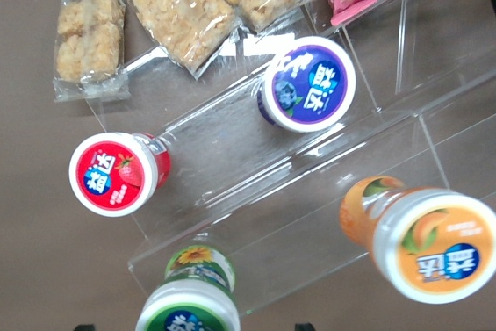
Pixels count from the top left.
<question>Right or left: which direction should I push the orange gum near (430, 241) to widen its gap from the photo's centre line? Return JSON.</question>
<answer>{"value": "right"}</answer>
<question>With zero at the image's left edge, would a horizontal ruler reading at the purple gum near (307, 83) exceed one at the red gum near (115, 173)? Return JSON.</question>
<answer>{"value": "yes"}</answer>
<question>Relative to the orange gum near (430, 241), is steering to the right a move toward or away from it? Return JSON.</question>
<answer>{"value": "toward"}</answer>
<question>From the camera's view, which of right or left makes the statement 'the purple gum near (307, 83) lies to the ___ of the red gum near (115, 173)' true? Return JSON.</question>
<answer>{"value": "right"}</answer>
